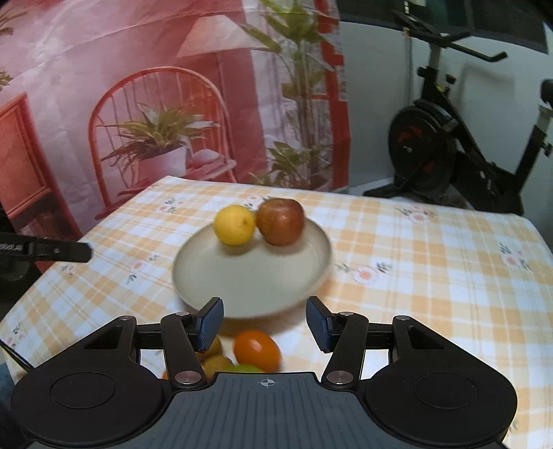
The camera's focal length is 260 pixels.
Operator: Depth estimate for pixel (363, 111), please. Measure in millimetres. No need to be exact.
Robot: 1214 millimeters.
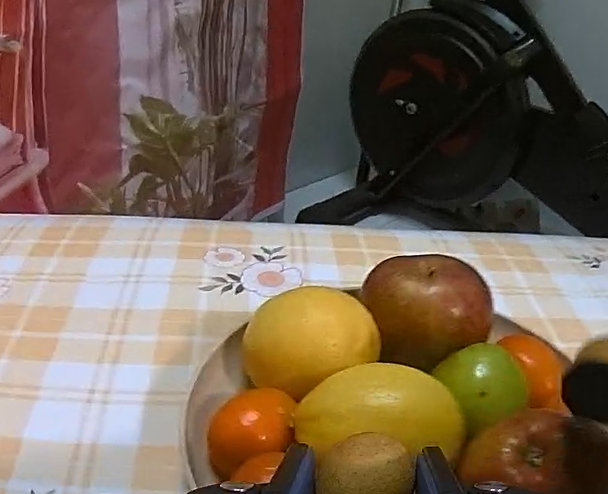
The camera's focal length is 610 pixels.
Operator: Depth estimate for pixel (341, 236), please. Measure in millimetres. No need to be exact.
Robot: 441 millimeters.
